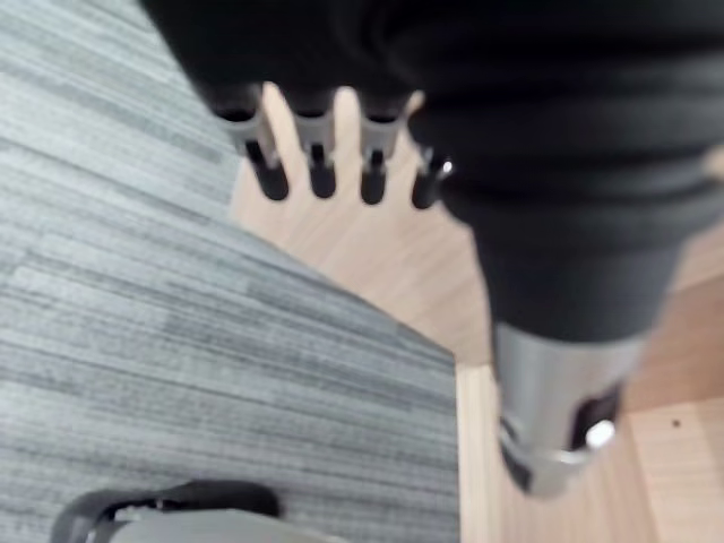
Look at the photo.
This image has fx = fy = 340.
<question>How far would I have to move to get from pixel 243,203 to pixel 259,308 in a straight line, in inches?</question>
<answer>Straight line: 5.5 inches.</answer>
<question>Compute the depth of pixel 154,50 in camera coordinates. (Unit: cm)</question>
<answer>About 58.3 centimetres from the camera.</answer>
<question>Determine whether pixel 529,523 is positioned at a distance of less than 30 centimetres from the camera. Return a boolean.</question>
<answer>false</answer>
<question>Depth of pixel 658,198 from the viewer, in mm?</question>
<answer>The depth is 39 millimetres.</answer>
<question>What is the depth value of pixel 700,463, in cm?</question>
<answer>Maybe 51.0 centimetres.</answer>
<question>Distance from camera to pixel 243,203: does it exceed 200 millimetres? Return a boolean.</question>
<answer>true</answer>
